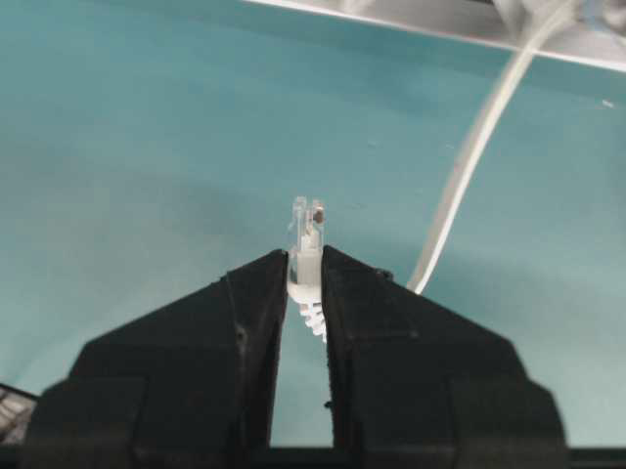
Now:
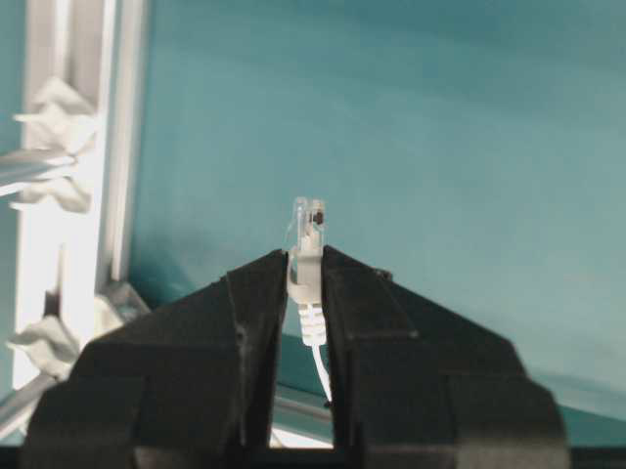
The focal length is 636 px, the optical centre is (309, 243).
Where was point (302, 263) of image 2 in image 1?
moved
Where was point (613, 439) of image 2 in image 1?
out of view
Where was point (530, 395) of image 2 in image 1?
on the gripper
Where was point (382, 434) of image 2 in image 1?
on the gripper
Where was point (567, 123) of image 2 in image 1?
out of view
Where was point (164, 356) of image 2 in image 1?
on the gripper
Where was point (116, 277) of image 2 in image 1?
out of view
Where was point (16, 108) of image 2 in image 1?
out of view
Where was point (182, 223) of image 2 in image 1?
out of view
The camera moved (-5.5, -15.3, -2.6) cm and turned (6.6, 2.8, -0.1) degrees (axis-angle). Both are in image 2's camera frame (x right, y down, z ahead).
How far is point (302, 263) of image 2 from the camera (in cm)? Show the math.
In image 1: it moved, so can't triangulate
Depth ≈ 15.7 cm
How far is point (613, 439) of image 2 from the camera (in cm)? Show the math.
In image 1: out of view, so can't triangulate
Depth ≈ 23.0 cm
